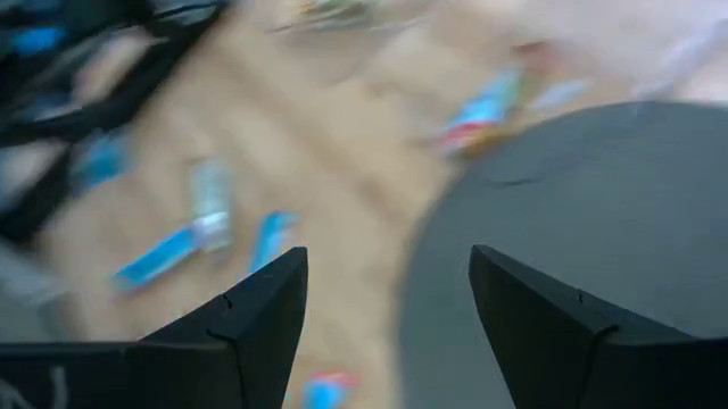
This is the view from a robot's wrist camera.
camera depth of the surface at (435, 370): 303 millimeters
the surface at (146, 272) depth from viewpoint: 418 millimeters
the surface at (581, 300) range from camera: 72 millimeters
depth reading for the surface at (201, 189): 423 millimeters
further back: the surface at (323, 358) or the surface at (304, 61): The surface at (304, 61)
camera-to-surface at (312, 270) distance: 368 millimeters
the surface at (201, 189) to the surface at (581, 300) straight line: 419 millimeters
